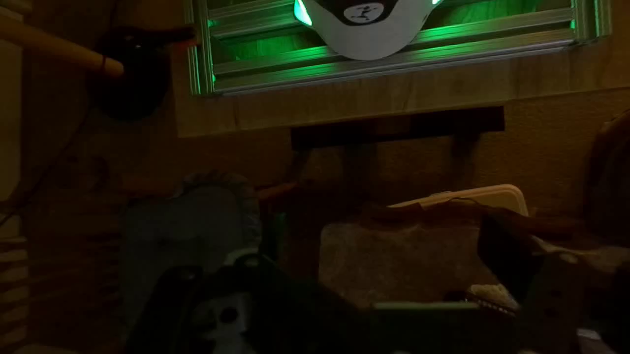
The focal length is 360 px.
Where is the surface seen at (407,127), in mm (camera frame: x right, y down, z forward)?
(259, -148, 1029)

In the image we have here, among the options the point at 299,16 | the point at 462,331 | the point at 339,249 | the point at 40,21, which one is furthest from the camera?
the point at 40,21

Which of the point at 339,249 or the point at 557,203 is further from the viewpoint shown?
the point at 557,203

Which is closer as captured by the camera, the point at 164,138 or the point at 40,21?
the point at 164,138

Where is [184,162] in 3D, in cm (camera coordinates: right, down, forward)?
(-50.5, -6.3, 138.1)

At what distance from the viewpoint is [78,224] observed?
2.970 feet

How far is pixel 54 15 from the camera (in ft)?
5.064

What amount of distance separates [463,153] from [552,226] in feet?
1.632

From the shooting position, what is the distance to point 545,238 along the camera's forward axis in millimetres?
615

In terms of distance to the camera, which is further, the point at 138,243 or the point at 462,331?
the point at 138,243

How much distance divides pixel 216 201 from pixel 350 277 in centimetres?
36.7

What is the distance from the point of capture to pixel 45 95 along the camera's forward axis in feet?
5.173

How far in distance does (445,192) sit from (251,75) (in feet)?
2.459

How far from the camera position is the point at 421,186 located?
1.156m

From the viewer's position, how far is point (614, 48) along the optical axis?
41.5 centimetres

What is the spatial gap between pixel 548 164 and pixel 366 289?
0.766 metres

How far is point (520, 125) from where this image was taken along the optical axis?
1.082 metres

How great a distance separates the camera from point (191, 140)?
1.367 metres

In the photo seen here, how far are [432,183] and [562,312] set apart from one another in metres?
1.107

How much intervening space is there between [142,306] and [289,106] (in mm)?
705

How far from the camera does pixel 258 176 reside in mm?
1294

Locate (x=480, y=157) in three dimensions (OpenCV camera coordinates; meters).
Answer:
(0.504, -0.066, 1.112)

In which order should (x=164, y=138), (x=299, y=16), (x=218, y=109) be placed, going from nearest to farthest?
1. (x=299, y=16)
2. (x=218, y=109)
3. (x=164, y=138)
